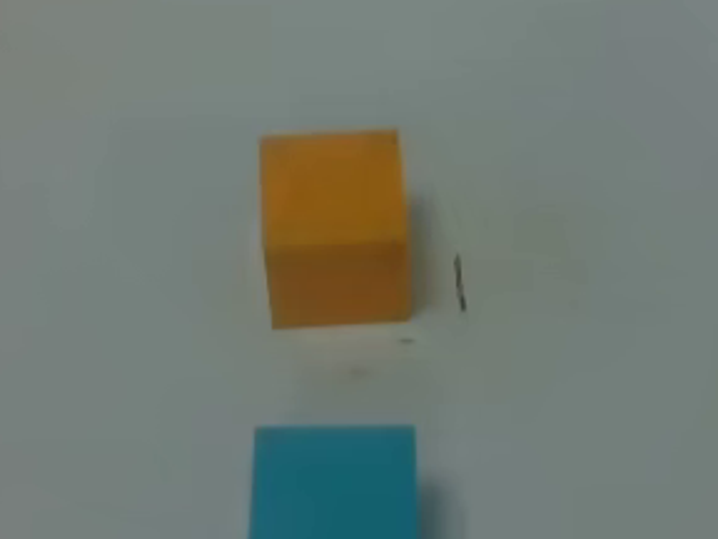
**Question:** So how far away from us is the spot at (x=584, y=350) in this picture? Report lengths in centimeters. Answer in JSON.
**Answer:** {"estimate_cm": 42.3}

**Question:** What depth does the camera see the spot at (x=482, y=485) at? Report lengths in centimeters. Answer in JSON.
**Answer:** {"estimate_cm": 39.7}

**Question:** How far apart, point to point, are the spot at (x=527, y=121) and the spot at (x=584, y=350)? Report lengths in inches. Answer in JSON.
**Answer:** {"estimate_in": 3.5}

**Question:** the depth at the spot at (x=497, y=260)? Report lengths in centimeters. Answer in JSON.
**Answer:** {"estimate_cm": 44.4}

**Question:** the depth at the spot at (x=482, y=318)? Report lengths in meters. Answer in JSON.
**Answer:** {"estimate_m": 0.431}

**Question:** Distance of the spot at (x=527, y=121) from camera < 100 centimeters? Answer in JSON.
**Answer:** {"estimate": true}

